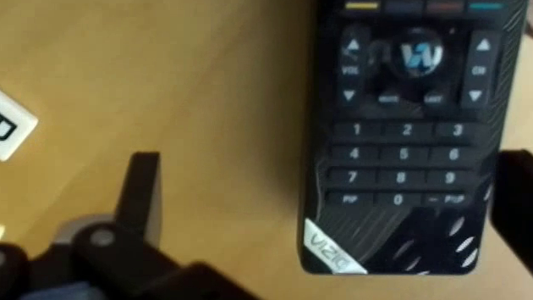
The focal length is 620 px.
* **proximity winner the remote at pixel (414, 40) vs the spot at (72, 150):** The remote at pixel (414, 40).
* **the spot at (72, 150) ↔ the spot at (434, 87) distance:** 4.5 in.
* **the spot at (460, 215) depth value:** 7.3 in.
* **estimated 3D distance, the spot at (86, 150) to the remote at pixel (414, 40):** 4.3 in.
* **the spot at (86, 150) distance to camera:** 7.9 in.
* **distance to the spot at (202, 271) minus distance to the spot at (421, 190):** -3.2 in.
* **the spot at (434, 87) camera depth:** 6.5 in.
